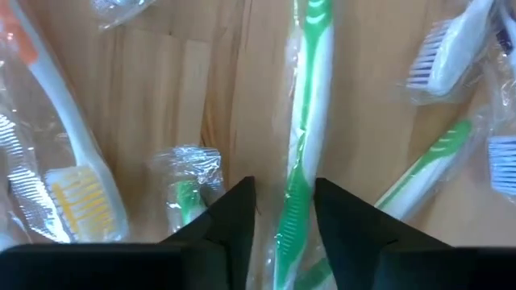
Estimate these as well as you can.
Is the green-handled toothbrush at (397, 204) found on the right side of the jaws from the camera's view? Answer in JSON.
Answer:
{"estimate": true}
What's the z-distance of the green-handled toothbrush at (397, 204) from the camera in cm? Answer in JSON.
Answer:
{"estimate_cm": 10.5}
